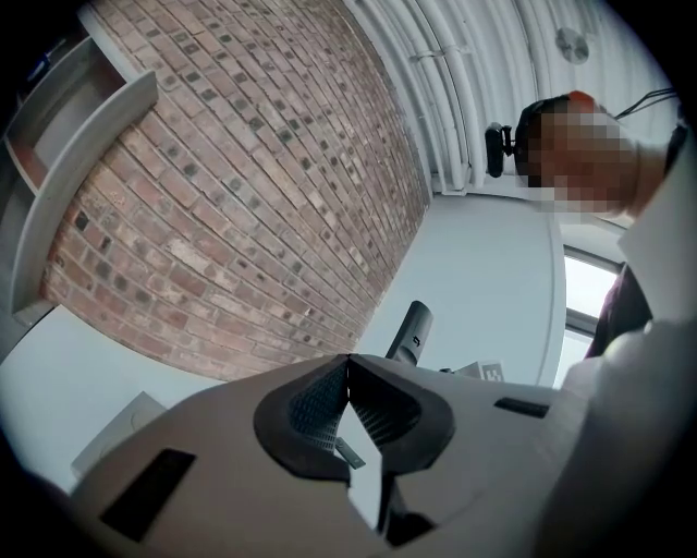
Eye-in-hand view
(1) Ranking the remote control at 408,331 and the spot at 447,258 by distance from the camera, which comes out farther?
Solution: The spot at 447,258 is further.
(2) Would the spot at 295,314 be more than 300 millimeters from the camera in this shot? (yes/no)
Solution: Yes.
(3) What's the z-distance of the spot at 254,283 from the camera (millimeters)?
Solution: 490 millimeters.
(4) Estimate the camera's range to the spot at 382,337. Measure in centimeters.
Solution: About 100.2 centimeters from the camera.
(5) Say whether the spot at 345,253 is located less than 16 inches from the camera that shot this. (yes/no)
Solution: No.
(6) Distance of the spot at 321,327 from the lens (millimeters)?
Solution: Estimated at 766 millimeters.
